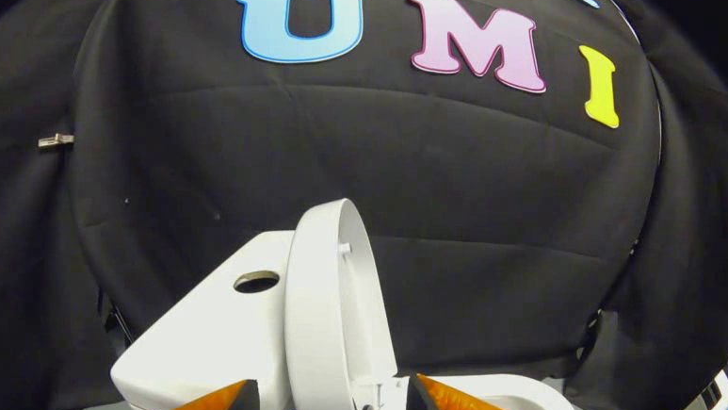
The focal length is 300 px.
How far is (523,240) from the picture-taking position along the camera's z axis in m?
0.760

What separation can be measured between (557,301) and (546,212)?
37.3cm

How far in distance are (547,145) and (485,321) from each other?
62.6cm

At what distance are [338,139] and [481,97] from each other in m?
0.372

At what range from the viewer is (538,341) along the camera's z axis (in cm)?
87.2

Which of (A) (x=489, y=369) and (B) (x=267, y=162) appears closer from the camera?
(B) (x=267, y=162)

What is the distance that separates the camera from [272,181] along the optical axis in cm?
70.0

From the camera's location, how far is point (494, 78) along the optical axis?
0.649 m

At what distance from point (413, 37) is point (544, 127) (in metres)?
0.418

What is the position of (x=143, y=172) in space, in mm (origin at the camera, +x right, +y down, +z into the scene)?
(-604, -137, 682)

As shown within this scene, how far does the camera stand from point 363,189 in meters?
0.713

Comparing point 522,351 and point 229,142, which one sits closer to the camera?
point 229,142

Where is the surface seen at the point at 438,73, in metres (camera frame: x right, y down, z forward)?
(0.181, -0.369, 0.646)

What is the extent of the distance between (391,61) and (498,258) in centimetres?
64.0

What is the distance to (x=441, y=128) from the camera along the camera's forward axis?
680 millimetres

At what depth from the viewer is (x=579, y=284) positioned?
0.810 metres

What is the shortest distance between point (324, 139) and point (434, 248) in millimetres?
406

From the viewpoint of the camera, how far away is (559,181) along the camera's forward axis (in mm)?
718

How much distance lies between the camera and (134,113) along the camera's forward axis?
628mm

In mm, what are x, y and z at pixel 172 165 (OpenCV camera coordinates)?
(-494, -142, 682)
